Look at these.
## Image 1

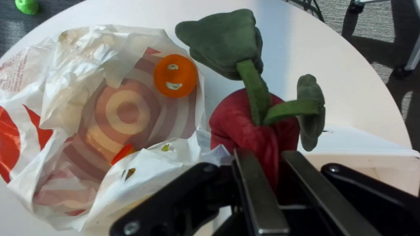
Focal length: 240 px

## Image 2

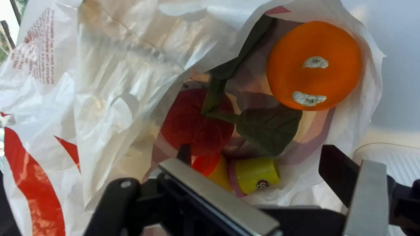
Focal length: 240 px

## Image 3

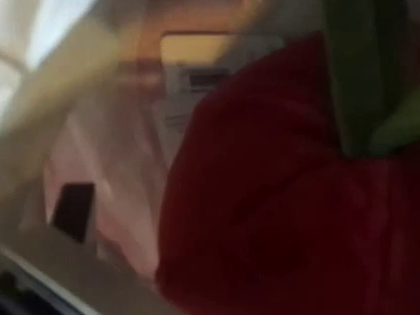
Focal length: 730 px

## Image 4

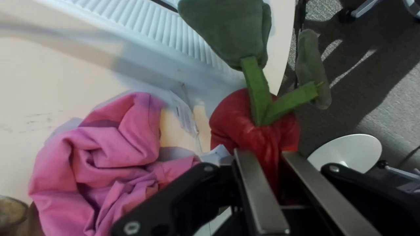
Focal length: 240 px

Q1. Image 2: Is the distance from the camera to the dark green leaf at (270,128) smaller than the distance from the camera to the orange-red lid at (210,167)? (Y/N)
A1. Y

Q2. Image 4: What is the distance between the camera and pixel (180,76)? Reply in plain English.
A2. It's 216 mm away.

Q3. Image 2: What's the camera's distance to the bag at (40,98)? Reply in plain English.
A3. About 249 mm.

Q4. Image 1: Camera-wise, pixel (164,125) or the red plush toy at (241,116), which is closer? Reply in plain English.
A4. Looks like the red plush toy at (241,116).

